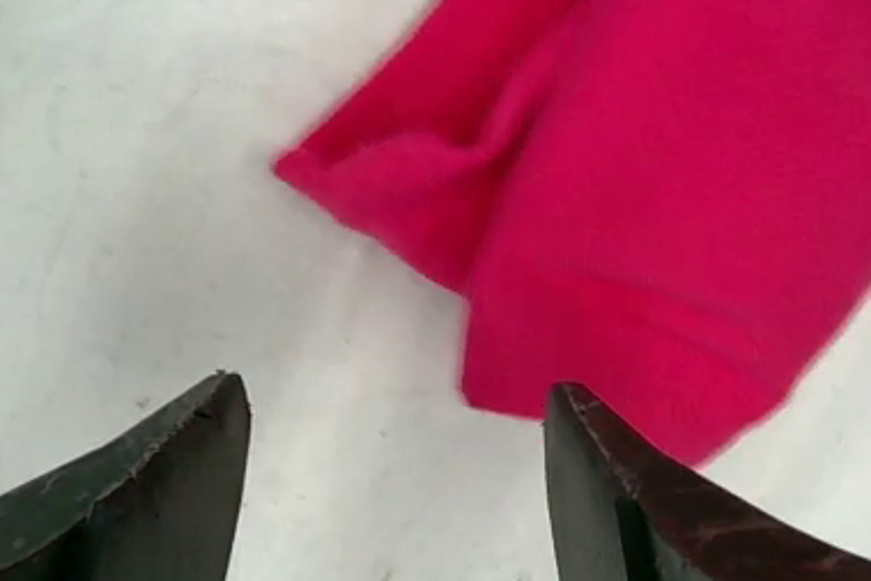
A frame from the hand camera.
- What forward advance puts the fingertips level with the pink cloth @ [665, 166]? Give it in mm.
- ~61 millimeters.
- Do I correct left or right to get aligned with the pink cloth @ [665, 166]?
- Right.
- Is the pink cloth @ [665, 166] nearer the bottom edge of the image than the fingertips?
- No.
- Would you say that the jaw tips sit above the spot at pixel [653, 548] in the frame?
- Yes.
